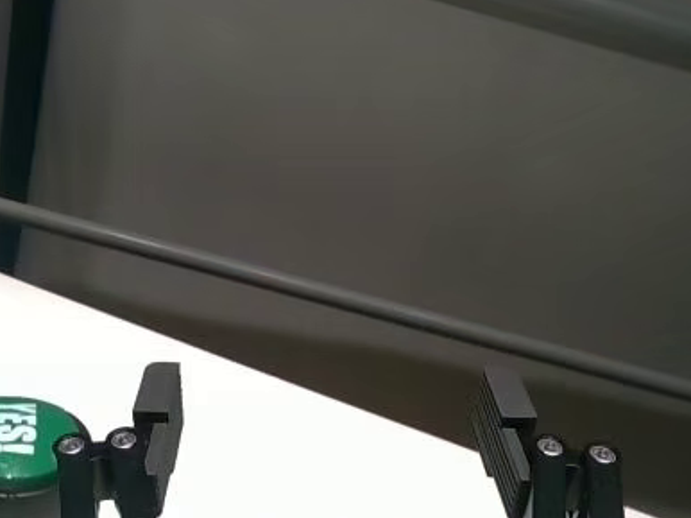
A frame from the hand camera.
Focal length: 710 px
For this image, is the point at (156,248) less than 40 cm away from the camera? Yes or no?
no

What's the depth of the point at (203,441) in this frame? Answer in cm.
about 42.5 cm

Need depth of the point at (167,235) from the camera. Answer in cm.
about 96.9 cm

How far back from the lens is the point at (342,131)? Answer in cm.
about 89.7 cm

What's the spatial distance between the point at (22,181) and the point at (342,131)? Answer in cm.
about 45.8 cm

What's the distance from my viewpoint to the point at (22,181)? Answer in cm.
about 96.4 cm

